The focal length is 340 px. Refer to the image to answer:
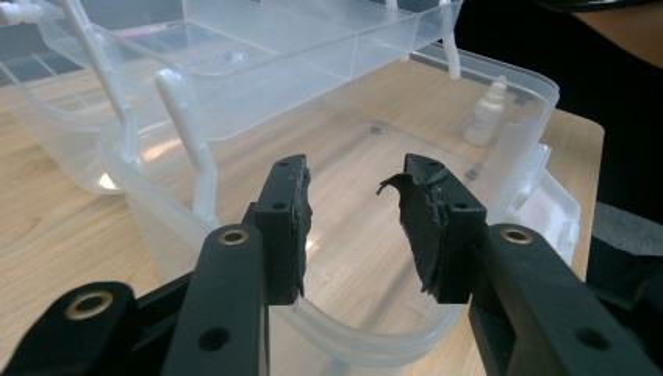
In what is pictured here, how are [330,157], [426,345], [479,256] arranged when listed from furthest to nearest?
[330,157], [426,345], [479,256]

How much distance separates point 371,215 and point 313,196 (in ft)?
0.18

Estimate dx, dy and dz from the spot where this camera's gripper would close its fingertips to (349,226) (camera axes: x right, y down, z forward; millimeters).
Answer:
(5, 26, 168)

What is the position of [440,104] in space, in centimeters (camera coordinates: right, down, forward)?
(15.9, -12.0, 48.7)

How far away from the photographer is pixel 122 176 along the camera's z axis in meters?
0.15

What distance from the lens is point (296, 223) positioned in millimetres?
84

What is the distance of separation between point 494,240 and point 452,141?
1.181ft

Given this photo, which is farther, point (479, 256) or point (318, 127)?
point (318, 127)

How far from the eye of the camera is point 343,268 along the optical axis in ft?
0.81

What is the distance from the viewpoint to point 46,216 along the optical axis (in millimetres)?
252

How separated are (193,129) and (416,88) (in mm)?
453

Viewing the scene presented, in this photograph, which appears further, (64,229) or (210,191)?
(64,229)

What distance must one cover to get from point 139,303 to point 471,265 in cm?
7.3

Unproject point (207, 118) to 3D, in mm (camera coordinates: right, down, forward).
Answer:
(-49, -27, 134)

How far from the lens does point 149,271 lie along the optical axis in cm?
22.8

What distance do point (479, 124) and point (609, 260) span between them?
8.01 inches

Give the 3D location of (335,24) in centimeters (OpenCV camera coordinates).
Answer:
(0.5, -14.9, 30.9)

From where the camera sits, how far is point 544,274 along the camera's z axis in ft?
0.20

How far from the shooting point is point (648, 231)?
128.3 cm

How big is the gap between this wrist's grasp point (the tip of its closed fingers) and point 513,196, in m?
0.10

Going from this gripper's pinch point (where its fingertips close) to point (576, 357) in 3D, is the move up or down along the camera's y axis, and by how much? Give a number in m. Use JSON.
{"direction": "down", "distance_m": 0.017}

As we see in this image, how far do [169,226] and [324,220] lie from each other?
0.508 ft

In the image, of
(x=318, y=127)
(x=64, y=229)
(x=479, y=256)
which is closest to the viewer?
(x=479, y=256)

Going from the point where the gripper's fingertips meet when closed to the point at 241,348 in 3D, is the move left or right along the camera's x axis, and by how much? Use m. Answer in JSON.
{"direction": "left", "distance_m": 0.024}

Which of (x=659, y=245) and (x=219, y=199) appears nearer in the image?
(x=219, y=199)

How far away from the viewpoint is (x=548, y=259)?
66mm

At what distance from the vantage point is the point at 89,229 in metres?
0.25
